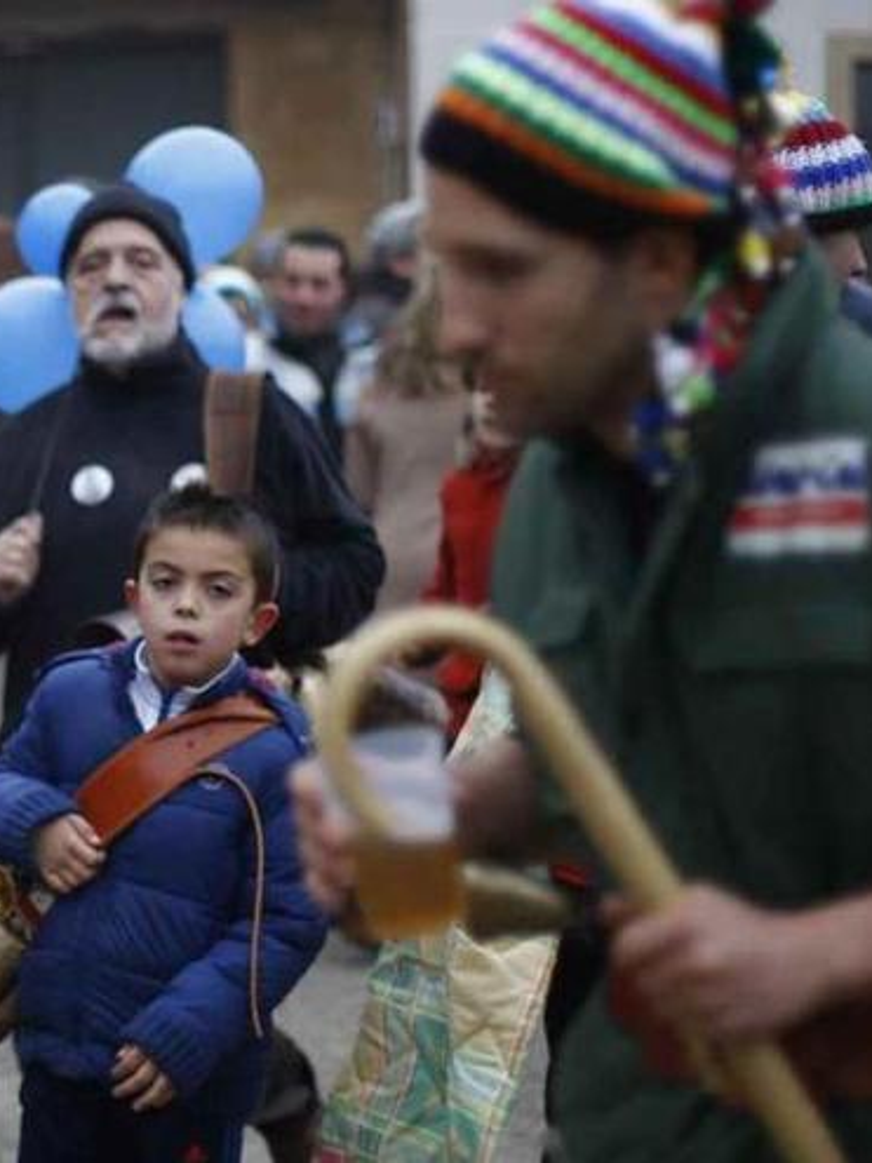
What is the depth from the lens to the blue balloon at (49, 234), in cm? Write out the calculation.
Edges: (74, 179), (32, 274)
Real size parallel to the image plane ~ 22.7 cm
Apparent size = sqrt((74 - 32)**2 + (274 - 179)**2) = 104 px
Focal length ~ 3400 px
Depth = focal length * real size / apparent size = 3400 * 22.7 / 104 = 742.1 cm
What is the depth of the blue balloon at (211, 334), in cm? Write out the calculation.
Edges: (192, 291), (243, 370)
Real size parallel to the image plane ~ 19.9 cm
Apparent size = sqrt((243 - 192)**2 + (370 - 291)**2) = 94 px
Depth = focal length * real size / apparent size = 3400 * 19.9 / 94 = 719.8 cm
